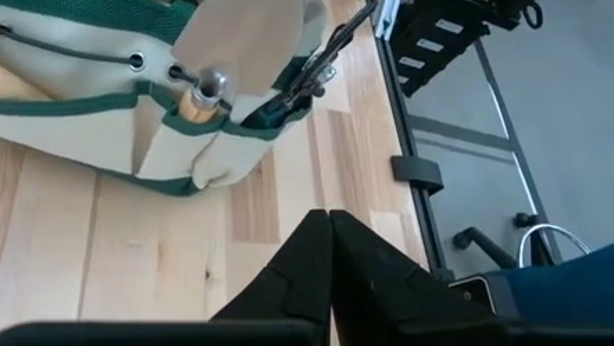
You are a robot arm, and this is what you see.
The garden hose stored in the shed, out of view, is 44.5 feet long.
**Question:** Is the spot at 231,117 farther from the camera than the spot at 242,25? Reply YES or NO.
**Answer:** YES

**Question:** Is the spot at 204,306 or is the spot at 524,178 the farther one from the camera?
**Answer:** spot at 524,178

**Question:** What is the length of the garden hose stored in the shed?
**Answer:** The garden hose is 44.5 feet long.

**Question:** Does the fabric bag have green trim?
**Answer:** Yes, it does.

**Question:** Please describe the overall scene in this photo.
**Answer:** A cream-coloured fabric bag with green trim rests on a light wooden surface, with several tools in its outer pockets. The black fingers of a gripper extend into view from the bottom edge. Beyond the edge of the wooden surface, a grey floor and some dark equipment are visible.

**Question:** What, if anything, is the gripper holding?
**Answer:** Nothing.

